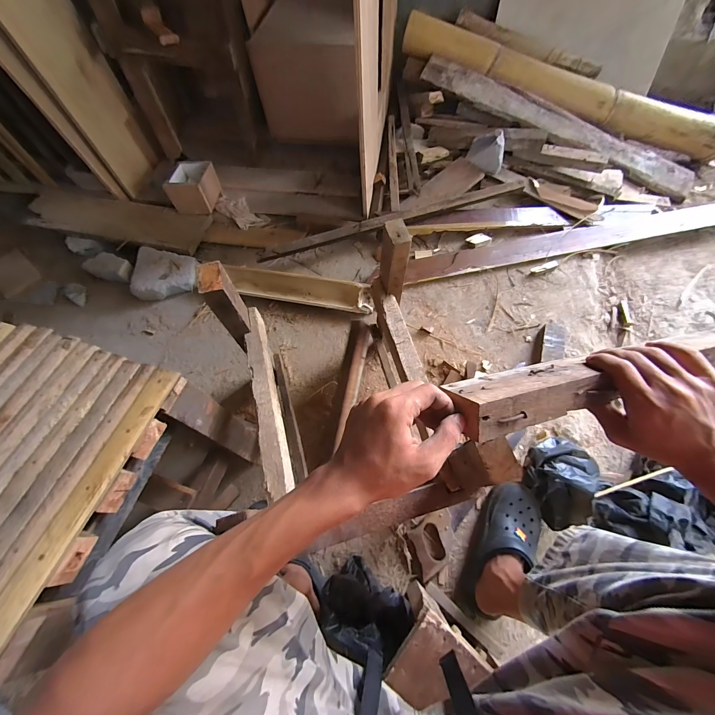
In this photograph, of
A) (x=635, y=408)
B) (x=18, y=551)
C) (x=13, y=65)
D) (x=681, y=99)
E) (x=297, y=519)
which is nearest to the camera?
(x=297, y=519)

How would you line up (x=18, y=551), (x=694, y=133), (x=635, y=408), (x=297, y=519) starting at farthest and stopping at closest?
(x=694, y=133) > (x=18, y=551) > (x=635, y=408) > (x=297, y=519)

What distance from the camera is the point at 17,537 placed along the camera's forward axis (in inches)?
14.15

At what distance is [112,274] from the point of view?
1.034 m

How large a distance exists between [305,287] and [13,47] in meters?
0.983

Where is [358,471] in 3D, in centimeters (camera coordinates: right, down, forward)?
(0.0, 9.1, 24.4)

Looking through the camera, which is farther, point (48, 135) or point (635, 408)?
point (48, 135)

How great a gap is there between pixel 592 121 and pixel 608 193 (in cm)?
34.8

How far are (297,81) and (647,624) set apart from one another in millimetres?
1525

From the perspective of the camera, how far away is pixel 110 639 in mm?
205

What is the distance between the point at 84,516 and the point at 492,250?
115.4cm

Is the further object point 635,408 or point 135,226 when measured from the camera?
point 135,226

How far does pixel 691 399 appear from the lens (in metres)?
0.269

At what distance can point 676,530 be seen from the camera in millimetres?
617

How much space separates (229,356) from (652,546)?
0.972 meters

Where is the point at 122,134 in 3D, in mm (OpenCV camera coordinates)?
(-841, -797, 1083)

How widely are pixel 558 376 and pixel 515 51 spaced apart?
1.451m

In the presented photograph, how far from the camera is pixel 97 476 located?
1.288 ft

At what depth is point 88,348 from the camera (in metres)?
0.499

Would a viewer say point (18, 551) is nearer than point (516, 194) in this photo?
Yes

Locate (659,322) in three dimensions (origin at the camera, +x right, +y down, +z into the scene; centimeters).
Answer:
(92.2, -10.8, 92.5)

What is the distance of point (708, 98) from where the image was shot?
3.916 ft

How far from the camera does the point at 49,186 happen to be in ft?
3.886
